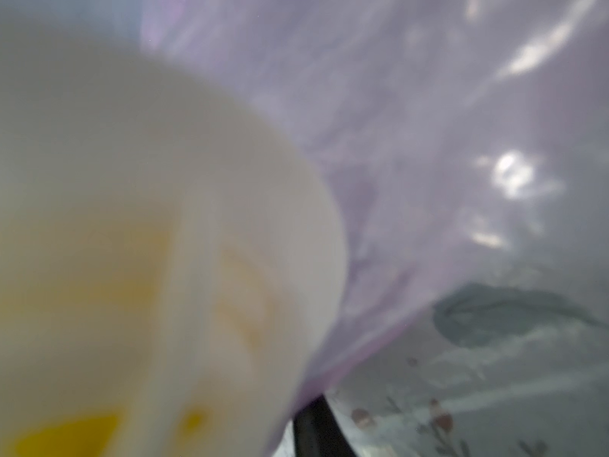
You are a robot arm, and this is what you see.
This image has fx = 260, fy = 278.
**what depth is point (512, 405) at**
7.3 centimetres

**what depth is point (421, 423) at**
8.5 centimetres

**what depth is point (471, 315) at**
7.8 centimetres

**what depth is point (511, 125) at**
7.2 centimetres

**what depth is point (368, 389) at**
9.6 centimetres

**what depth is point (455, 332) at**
8.0 centimetres

